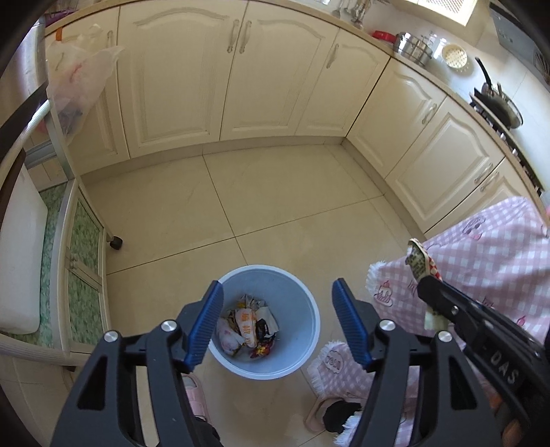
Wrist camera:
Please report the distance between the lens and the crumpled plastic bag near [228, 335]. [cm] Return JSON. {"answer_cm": 53.1}
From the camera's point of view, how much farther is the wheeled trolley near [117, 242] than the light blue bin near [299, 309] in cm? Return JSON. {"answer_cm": 10.6}
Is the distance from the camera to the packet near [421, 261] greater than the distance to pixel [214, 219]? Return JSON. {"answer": false}
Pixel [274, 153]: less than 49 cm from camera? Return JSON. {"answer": false}
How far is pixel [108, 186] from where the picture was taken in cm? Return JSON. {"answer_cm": 71.4}
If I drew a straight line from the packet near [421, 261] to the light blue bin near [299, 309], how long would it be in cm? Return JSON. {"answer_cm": 39.7}
